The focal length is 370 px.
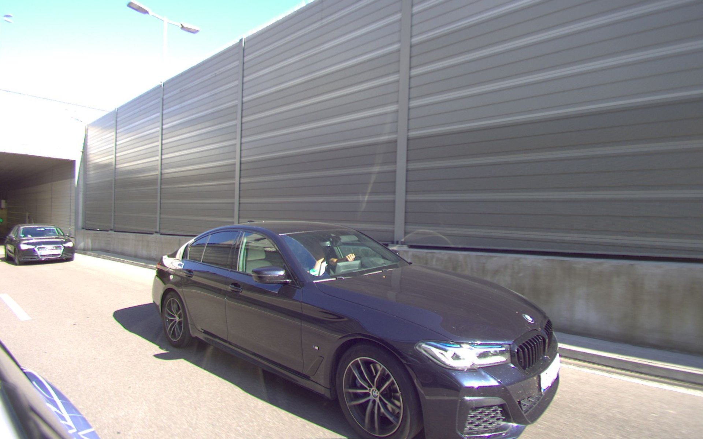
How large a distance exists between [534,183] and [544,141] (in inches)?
20.4

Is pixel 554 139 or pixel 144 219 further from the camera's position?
pixel 144 219

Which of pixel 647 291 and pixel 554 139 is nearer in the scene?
pixel 647 291

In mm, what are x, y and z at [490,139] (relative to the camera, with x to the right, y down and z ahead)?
(2000, -1053, 5041)

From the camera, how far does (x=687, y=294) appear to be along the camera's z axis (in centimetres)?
358

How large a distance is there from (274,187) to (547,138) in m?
5.57

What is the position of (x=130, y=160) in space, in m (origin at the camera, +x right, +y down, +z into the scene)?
(-8.60, -2.26, 14.60)

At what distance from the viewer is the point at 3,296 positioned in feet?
24.5

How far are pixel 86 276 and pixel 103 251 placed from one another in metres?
7.05

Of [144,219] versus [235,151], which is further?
[144,219]

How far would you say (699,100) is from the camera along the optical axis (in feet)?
12.0

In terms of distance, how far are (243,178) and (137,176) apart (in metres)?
7.37

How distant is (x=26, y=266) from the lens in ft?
42.5

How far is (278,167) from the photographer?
8.21 meters

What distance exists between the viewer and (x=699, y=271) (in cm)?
355

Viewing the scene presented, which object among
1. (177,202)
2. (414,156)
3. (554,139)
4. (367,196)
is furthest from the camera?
(177,202)

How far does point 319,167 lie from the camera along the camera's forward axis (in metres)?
7.33

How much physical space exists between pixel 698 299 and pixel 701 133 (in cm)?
160

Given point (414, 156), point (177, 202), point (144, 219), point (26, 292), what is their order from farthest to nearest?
1. point (144, 219)
2. point (177, 202)
3. point (26, 292)
4. point (414, 156)

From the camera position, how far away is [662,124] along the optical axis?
387cm

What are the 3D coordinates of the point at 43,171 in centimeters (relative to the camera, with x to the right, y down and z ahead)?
(-2064, -308, 2493)

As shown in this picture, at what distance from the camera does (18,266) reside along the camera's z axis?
12782 mm

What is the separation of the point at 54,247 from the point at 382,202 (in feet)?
46.0
